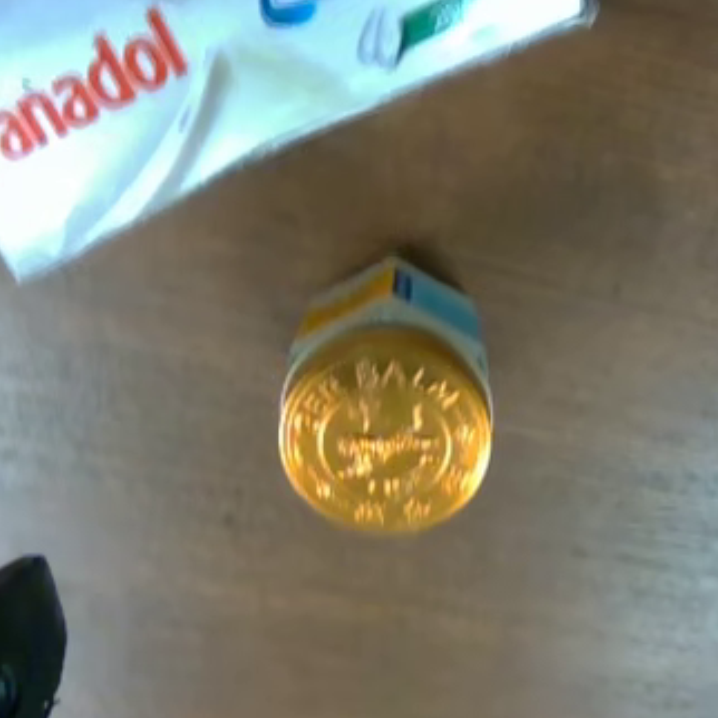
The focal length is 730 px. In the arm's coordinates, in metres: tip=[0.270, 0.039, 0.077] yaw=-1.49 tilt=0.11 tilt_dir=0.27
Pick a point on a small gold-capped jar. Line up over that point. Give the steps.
Small gold-capped jar: at (386, 413)
Where the gripper would land: (417, 454)
Error right in the image ≈ -0.005 m
Error up in the image ≈ 0.008 m
Image right, in the arm's axes = (cos(yaw), sin(yaw)) = (cos(-1.49), sin(-1.49)) = (0.081, -0.997)
Image up, in the arm's axes = (-sin(yaw), cos(yaw)) = (0.997, 0.081)
Move = error right × image right + error up × image up = -0.005 × (0.081, -0.997) + 0.008 × (0.997, 0.081) = (0.008, 0.006) m
Target = tip + move = (0.270, 0.039) + (0.008, 0.006) = (0.278, 0.045) m
Distance to move = √(0.008² + 0.006²) = 0.010 m
Lined up before moving (within 0.02 m)? 0.010 < 0.02, so yes
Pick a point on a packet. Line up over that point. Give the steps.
Packet: at (143, 56)
Where the gripper would land: (417, 454)
Error right in the image ≈ -0.048 m
Error up in the image ≈ 0.067 m
Image right, in the arm's axes = (cos(yaw), sin(yaw)) = (cos(-1.49), sin(-1.49)) = (0.081, -0.997)
Image up, in the arm's axes = (-sin(yaw), cos(yaw)) = (0.997, 0.081)
Move = error right × image right + error up × image up = -0.048 × (0.081, -0.997) + 0.067 × (0.997, 0.081) = (0.063, 0.053) m
Target = tip + move = (0.270, 0.039) + (0.063, 0.053) = (0.333, 0.092) m
Distance to move = √(0.063² + 0.053²) = 0.082 m
Lined up before moving (within 0.02 m)? 0.082 ≥ 0.02, so no
